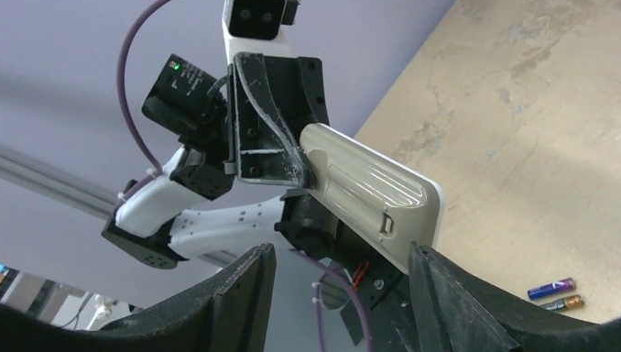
**Question:** Looking at this photo, what's the depth of point 303,84 in cm? Digits only.
**Answer:** 31.7

**Question:** distance camera point 343,39
(in cm) Digits only.
**Answer:** 76.1

**Question:** How far away does point 450,44 sit from the point where this was shot in cm? Digits only.
**Answer:** 69.2

**Question:** Which is at a greater distance from the camera, point 349,144 or point 286,335?
**Answer:** point 286,335

**Question:** Tell me how far into the scene point 314,30 sits, measured from the camera. (in cm) Digits only.
**Answer:** 74.1

**Question:** Is point 305,209 at less than 40 cm from the camera? Answer yes or no.
**Answer:** No

